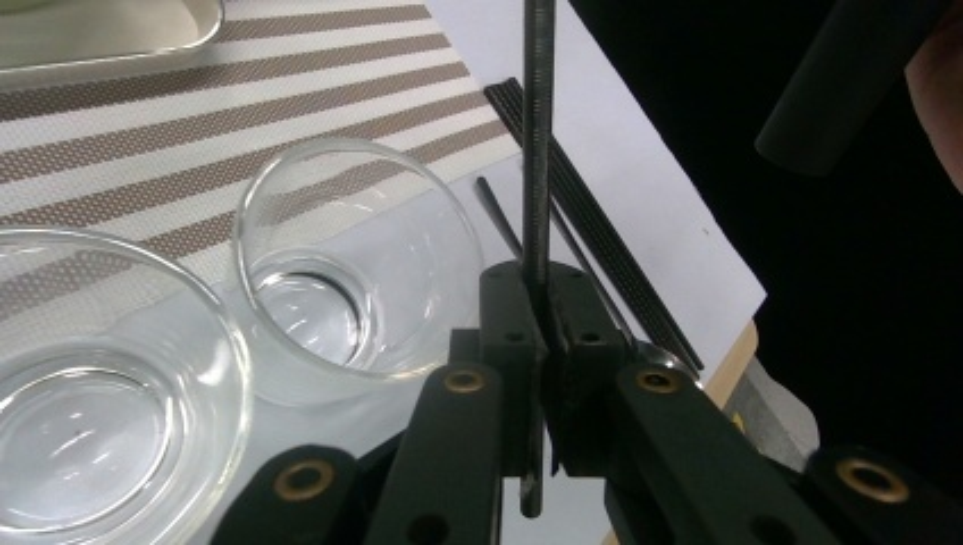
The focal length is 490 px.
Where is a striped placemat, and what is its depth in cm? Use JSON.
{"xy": [135, 153], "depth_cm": 19.3}
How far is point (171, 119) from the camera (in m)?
0.205
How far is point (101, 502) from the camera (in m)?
0.151
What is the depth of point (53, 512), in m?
0.145
